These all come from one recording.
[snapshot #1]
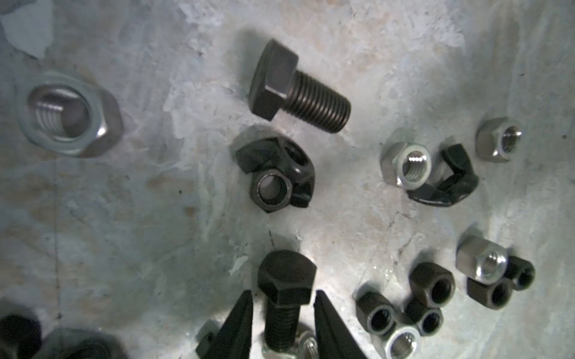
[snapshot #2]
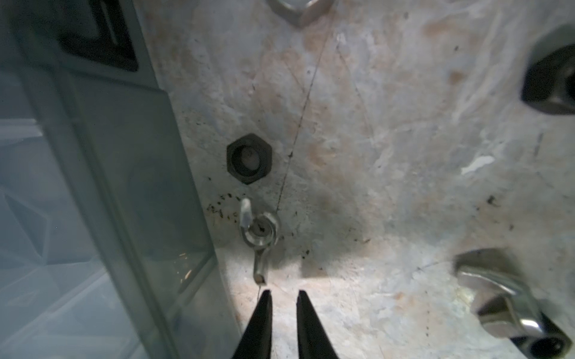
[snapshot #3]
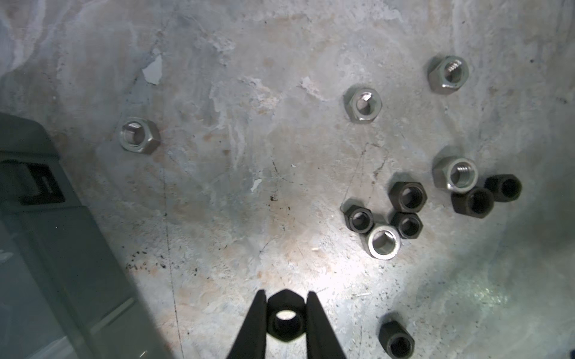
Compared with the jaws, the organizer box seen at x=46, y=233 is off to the left.
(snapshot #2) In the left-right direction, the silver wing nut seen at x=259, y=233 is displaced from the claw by 12 mm left.
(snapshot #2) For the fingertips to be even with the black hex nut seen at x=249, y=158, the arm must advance 23 mm.
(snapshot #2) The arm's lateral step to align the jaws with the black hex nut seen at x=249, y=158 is 14 mm left.
